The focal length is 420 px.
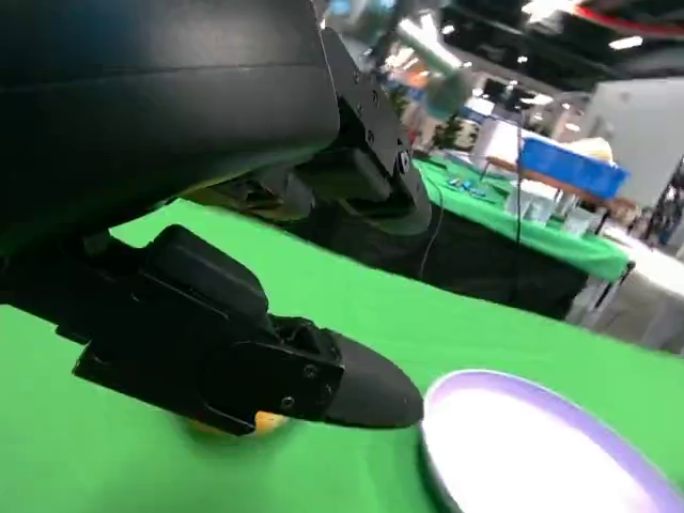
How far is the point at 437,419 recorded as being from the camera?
312 mm

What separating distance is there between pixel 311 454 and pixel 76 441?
129 millimetres

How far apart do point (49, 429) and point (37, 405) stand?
1.9 cm

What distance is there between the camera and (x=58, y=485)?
19.4cm

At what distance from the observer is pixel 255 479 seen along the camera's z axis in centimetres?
23.1

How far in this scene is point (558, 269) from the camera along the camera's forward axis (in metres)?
0.939

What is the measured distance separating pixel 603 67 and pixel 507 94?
1.061m

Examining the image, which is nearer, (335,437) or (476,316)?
(335,437)

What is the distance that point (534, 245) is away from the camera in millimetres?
917

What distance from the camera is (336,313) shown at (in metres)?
0.437

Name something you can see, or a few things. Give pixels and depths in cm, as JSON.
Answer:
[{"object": "plate", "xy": [534, 450], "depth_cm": 32.7}]

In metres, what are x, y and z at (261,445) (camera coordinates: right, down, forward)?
(-0.052, 0.114, 0.254)

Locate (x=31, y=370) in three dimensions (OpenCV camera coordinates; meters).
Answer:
(-0.189, 0.067, 0.248)

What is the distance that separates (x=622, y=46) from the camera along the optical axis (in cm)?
456.3

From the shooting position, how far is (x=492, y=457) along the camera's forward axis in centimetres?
30.4

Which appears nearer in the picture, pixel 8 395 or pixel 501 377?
pixel 8 395

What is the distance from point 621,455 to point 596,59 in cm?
553.5

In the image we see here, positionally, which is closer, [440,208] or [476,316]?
[476,316]
